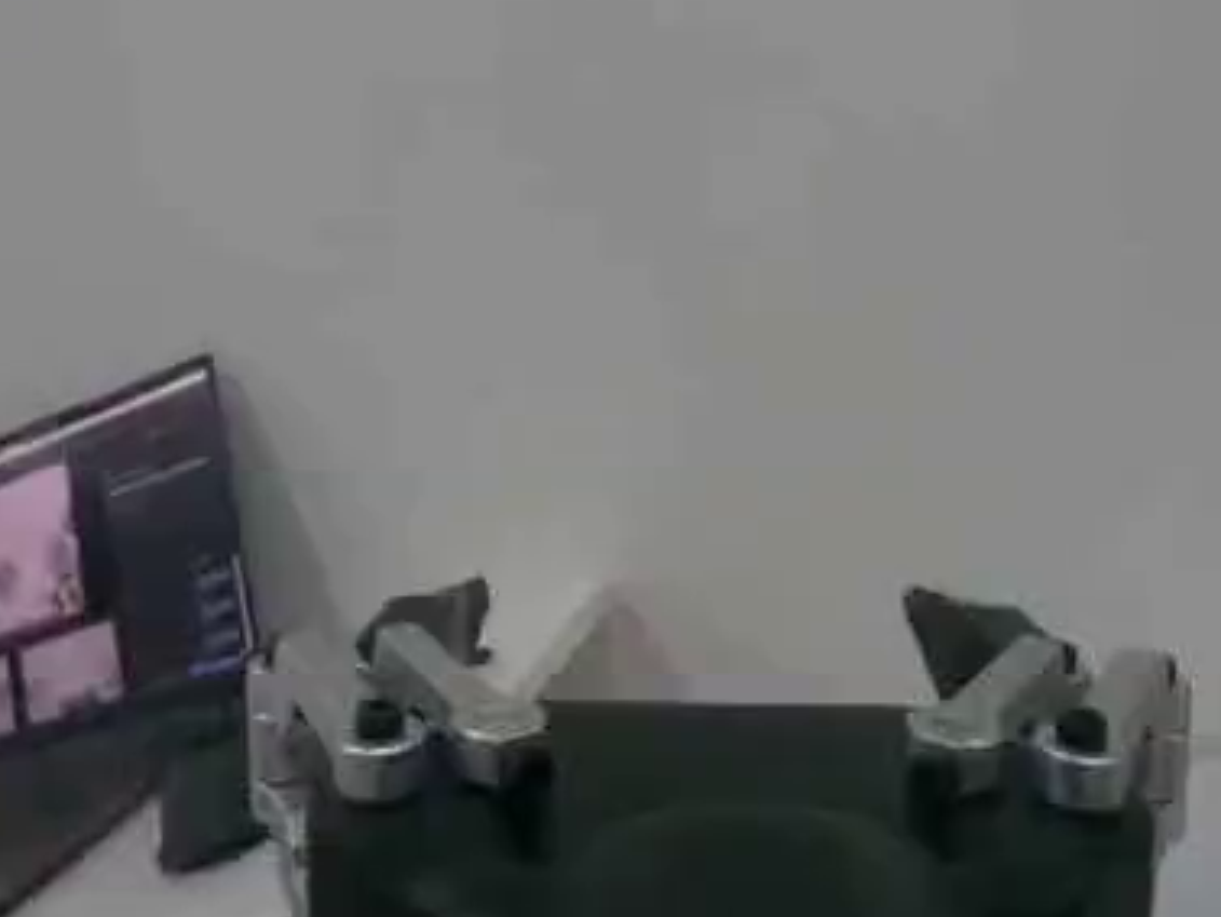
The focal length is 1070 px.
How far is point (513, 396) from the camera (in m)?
0.75
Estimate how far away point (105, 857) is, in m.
0.56
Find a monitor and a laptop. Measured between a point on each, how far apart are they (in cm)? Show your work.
Monitor: at (59, 536), depth ≈ 83.8 cm
Laptop: at (76, 630), depth ≈ 81.7 cm
Difference in the image plane ≈ 7.2 cm
Depth difference = 83.8 - 81.7 = 2.1 cm
Total distance = √(difference in the image plane² + depth difference²) = √(7.2² + 2.1²) = 7.5 cm
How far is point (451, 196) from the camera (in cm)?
74.4
